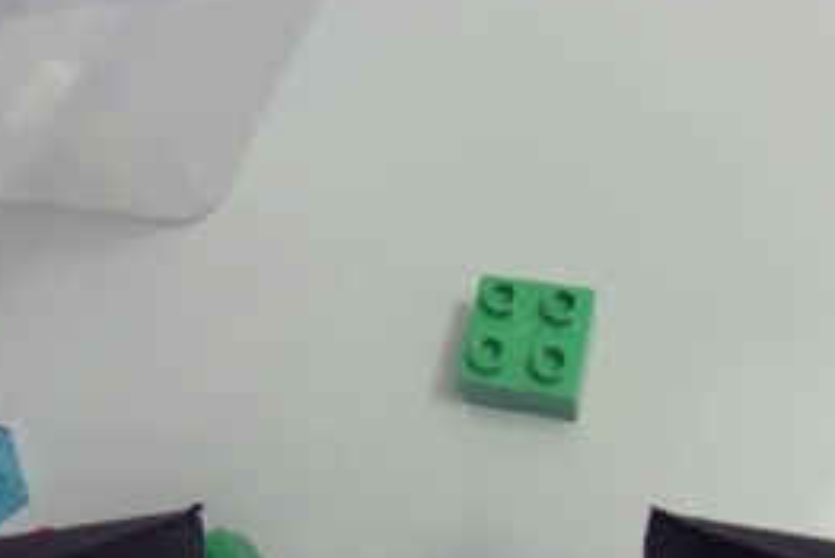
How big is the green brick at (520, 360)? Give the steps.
Actual size ~ 3.4 cm
Edge pixels: (512, 408), (533, 283)
Size in the image = sqrt((533 - 512)**2 + (408 - 283)**2) = 127 px
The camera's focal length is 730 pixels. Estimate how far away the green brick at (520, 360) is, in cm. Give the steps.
Distance from the camera = focal length * actual size / size in the image = 730 * 3.4 / 127 = 19.5 cm
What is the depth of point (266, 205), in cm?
24.8
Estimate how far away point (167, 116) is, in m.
0.28
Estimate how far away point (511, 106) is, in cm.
24.2
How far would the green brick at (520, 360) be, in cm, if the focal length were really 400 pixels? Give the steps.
Distance from the camera = focal length * actual size / size in the image = 400 * 3.4 / 127 = 10.7 cm
